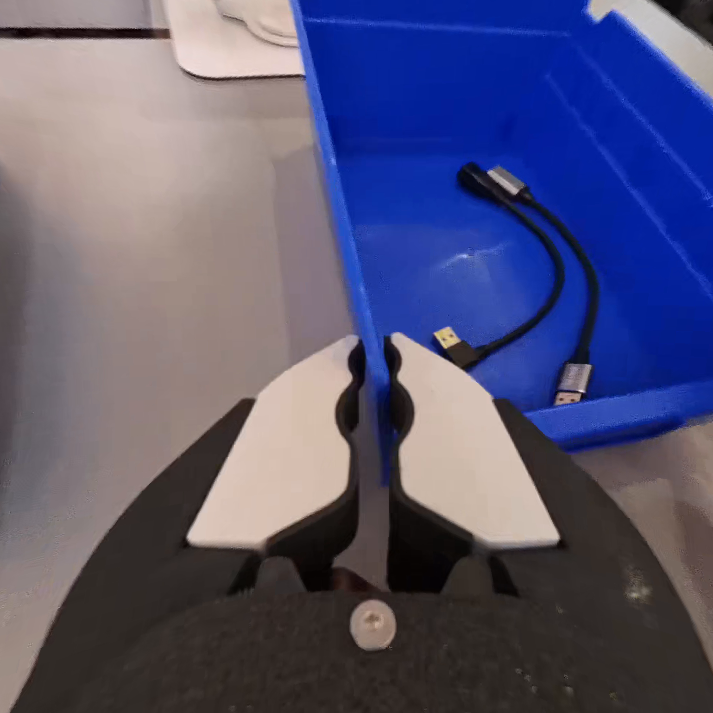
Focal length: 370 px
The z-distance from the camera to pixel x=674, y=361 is 0.215 m.
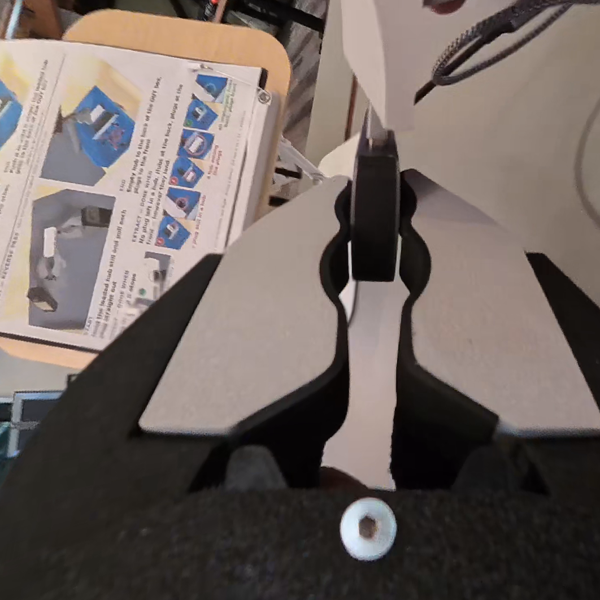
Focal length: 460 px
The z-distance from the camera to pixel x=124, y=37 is 0.442 m.
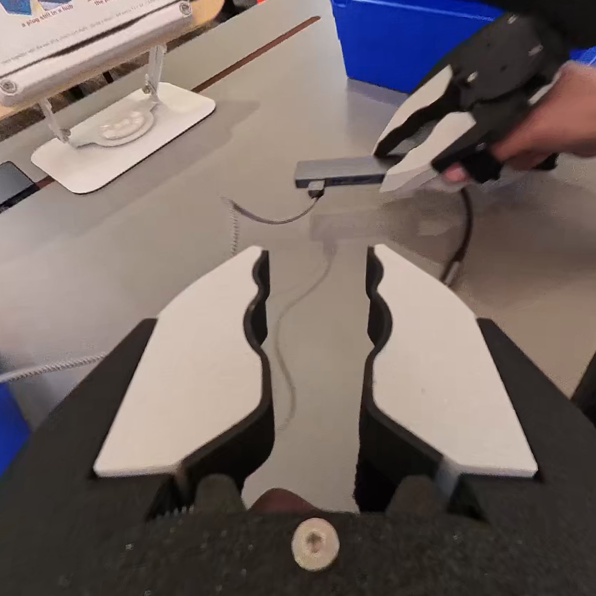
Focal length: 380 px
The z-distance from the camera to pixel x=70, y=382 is 0.325 m.
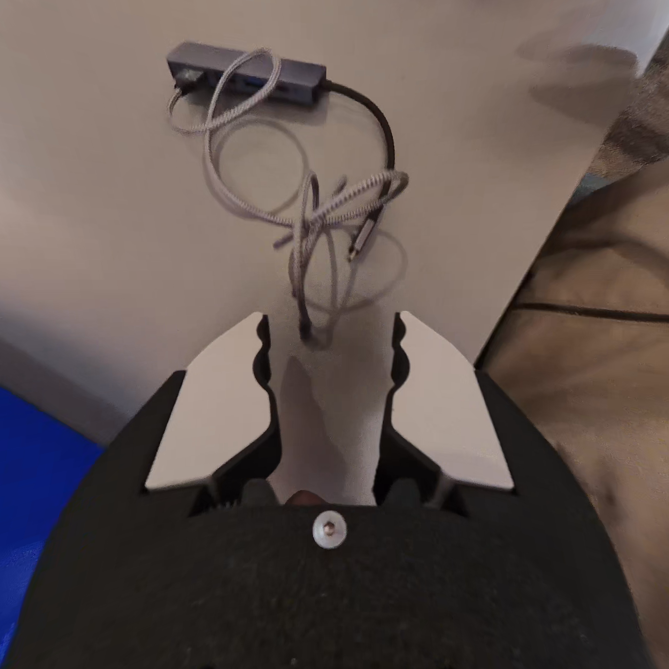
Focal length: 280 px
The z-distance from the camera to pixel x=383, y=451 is 0.077 m.
